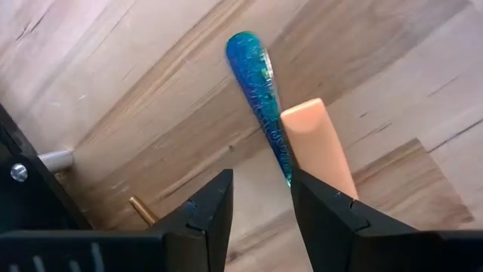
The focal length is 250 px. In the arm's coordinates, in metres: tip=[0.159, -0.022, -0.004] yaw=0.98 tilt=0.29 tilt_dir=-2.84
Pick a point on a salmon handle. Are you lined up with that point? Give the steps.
Salmon handle: at (317, 143)
Going straight down, the gripper lands at: (270, 170)
Offset right in the image ≈ 0.021 m
Offset up in the image ≈ 0.017 m
Image right, in the arm's axes = (cos(yaw), sin(yaw)) = (cos(0.98), sin(0.98)) = (0.557, 0.830)
Image up, in the arm's axes = (-sin(yaw), cos(yaw)) = (-0.830, 0.557)
Move = offset right × image right + offset up × image up = 0.021 × (0.557, 0.830) + 0.017 × (-0.830, 0.557) = (-0.002, 0.027) m
Target = tip + move = (0.159, -0.022) + (-0.002, 0.027) = (0.157, 0.005) m
Distance to move = √((-0.002)² + 0.027²) = 0.027 m
Lined up (within 0.02 m)? 0.027 ≥ 0.02, so no
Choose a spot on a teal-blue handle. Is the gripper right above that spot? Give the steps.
Teal-blue handle: at (256, 83)
Going straight down, the gripper lands at: (270, 170)
Offset right in the image ≈ -0.006 m
Offset up in the image ≈ 0.043 m
Image right, in the arm's axes = (cos(yaw), sin(yaw)) = (cos(0.98), sin(0.98)) = (0.557, 0.830)
Image up, in the arm's axes = (-sin(yaw), cos(yaw)) = (-0.830, 0.557)
Move = offset right × image right + offset up × image up = -0.006 × (0.557, 0.830) + 0.043 × (-0.830, 0.557) = (-0.039, 0.019) m
Target = tip + move = (0.159, -0.022) + (-0.039, 0.019) = (0.120, -0.003) m
Distance to move = √((-0.039)² + 0.019²) = 0.043 m
Lined up (within 0.02 m)? 0.043 ≥ 0.02, so no
